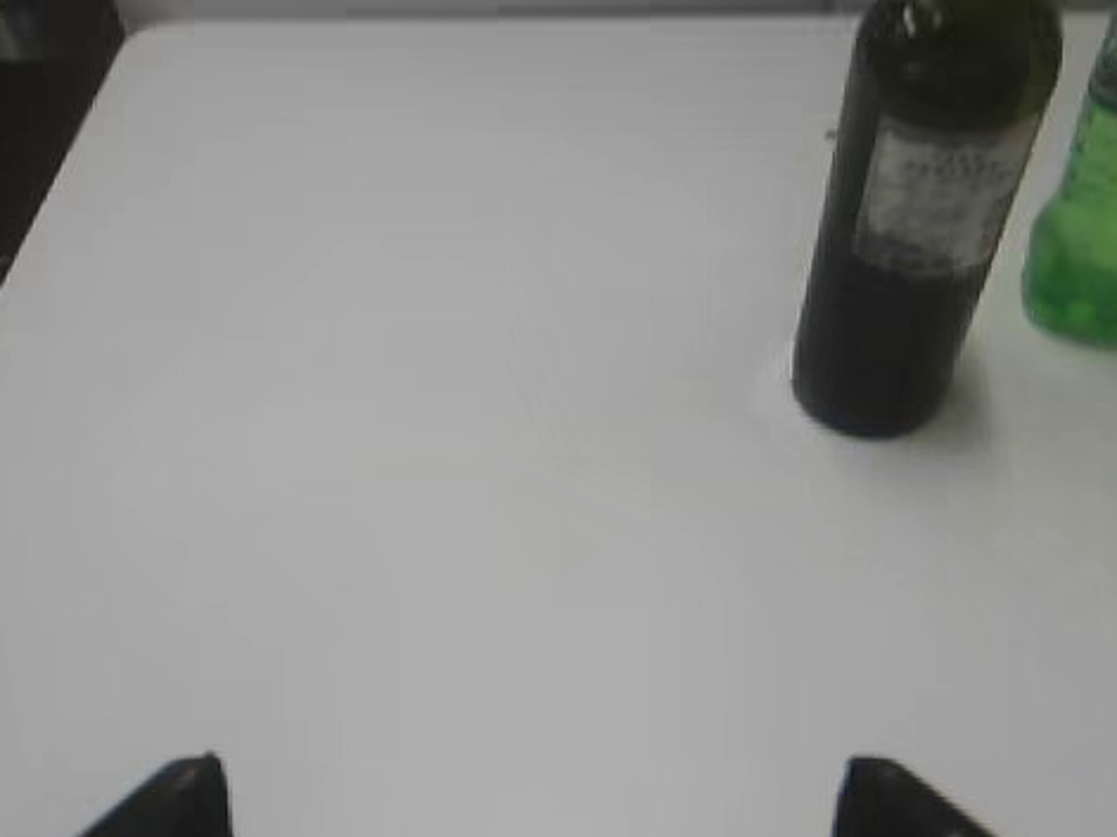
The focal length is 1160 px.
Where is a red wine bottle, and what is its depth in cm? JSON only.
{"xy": [954, 77], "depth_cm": 33.9}
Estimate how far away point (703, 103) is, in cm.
58.1
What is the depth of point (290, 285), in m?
0.505
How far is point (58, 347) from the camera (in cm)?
48.5
